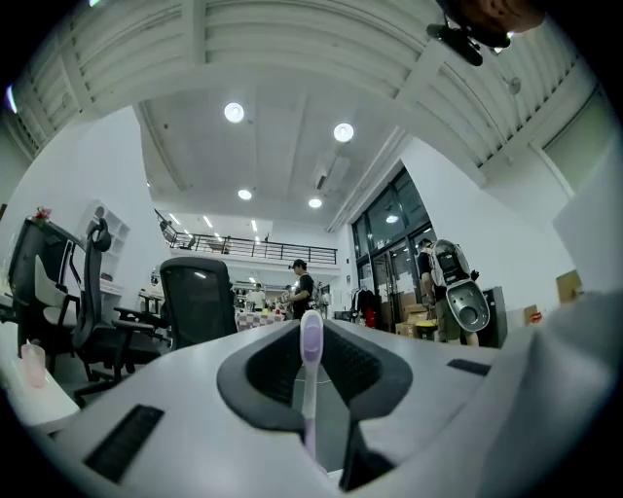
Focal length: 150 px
Prompt: Report the depth value at point (x=259, y=273).
Response: About 6.66 metres.

Prompt: Report the depth value at point (x=246, y=210).
Response: About 7.39 metres.

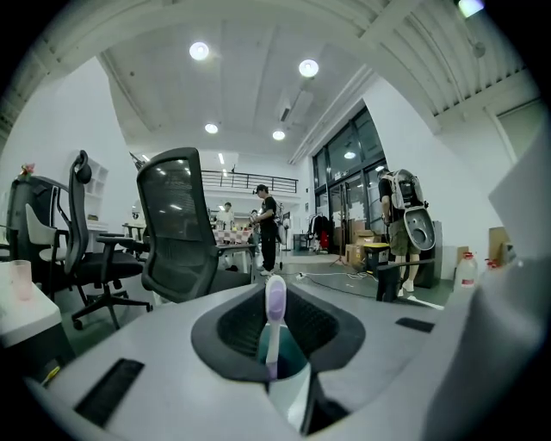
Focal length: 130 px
Prompt: Report the depth value at point (x=341, y=273).
Response: About 2.23 metres.

Prompt: Report the depth value at point (x=351, y=226).
Response: About 3.89 metres.

